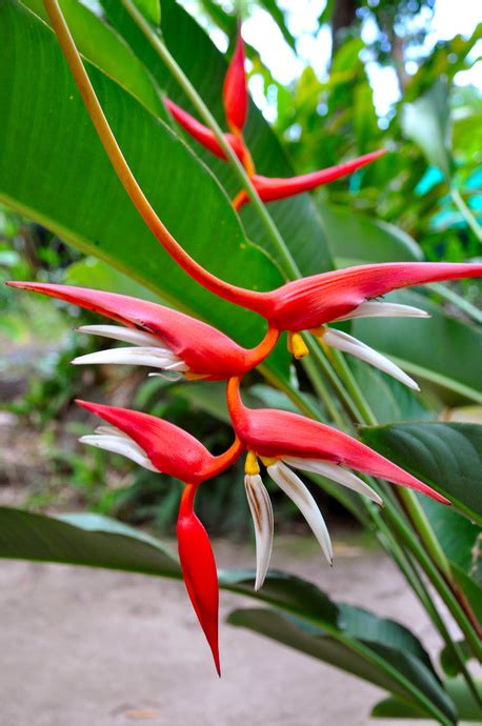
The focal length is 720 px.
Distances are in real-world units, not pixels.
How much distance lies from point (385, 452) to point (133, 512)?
7.03 ft

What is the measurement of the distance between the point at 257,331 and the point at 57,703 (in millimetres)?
1023

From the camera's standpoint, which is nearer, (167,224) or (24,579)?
(167,224)

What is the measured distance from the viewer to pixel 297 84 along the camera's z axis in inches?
87.2

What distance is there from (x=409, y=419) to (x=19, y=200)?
0.41 meters

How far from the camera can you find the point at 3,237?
3205 millimetres

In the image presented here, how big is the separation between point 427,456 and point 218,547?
1.87 metres

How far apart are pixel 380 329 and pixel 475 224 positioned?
5.8 inches

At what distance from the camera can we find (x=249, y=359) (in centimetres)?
22

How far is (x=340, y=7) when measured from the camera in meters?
2.69

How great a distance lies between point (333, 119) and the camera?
223 centimetres

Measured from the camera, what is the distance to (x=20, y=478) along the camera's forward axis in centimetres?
280

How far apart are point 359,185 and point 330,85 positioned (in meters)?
0.31

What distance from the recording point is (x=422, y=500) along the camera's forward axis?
1.93ft

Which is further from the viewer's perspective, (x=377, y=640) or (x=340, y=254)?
(x=340, y=254)

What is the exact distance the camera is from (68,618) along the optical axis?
1.65 metres

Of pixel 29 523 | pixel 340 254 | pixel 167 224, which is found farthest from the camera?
pixel 340 254

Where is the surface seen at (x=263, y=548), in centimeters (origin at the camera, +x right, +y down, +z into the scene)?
(1, 6, 22)

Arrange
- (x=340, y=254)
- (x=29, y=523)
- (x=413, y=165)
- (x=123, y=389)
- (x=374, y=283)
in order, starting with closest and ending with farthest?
(x=374, y=283) < (x=29, y=523) < (x=340, y=254) < (x=413, y=165) < (x=123, y=389)

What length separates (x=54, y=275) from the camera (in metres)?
2.89

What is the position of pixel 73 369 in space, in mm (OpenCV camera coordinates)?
(-698, 28, 3012)

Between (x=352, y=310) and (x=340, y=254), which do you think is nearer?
(x=352, y=310)

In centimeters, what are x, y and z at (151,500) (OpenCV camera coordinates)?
(-30, 46, 240)
